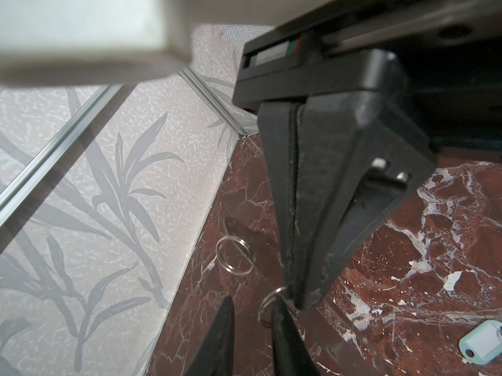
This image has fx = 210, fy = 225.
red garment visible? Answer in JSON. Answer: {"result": false}
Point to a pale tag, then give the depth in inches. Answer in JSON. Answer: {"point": [486, 342], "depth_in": 8.4}
